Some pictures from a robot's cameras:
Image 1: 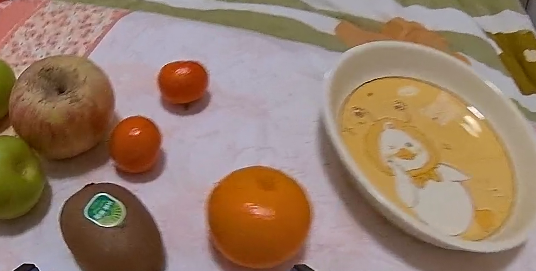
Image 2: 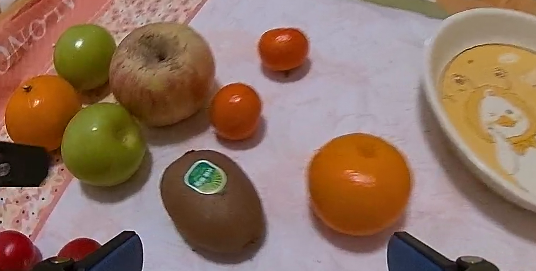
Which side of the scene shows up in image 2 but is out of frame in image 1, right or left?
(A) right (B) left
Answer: B
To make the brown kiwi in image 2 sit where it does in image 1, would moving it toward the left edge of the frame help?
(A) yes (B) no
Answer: A
